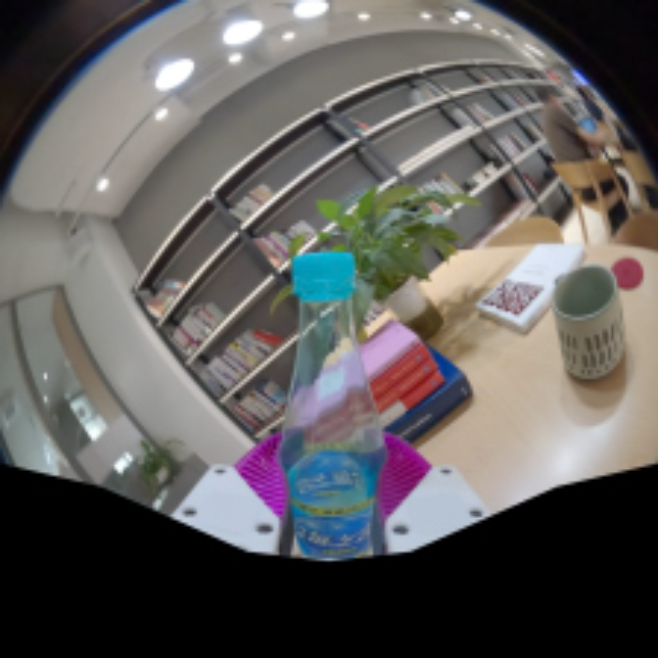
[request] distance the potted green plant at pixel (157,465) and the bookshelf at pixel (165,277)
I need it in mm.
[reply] In the real scene, the potted green plant at pixel (157,465) and the bookshelf at pixel (165,277) are separated by 1747 millimetres, point to point.
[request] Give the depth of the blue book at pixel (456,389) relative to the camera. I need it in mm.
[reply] The distance between the camera and the blue book at pixel (456,389) comes out to 293 millimetres.
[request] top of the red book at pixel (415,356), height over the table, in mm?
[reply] The top of the red book at pixel (415,356) is 108 millimetres above the table.
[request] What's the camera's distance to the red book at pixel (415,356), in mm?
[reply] In camera coordinates, the red book at pixel (415,356) has a depth of 303 millimetres.
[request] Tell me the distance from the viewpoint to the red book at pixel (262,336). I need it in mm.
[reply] In camera coordinates, the red book at pixel (262,336) has a depth of 1892 millimetres.
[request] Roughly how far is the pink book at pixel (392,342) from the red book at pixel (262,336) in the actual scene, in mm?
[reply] The Euclidean distance from the pink book at pixel (392,342) to the red book at pixel (262,336) measures 1657 millimetres.
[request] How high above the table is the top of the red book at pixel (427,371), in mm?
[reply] The top of the red book at pixel (427,371) is 85 millimetres above the table.
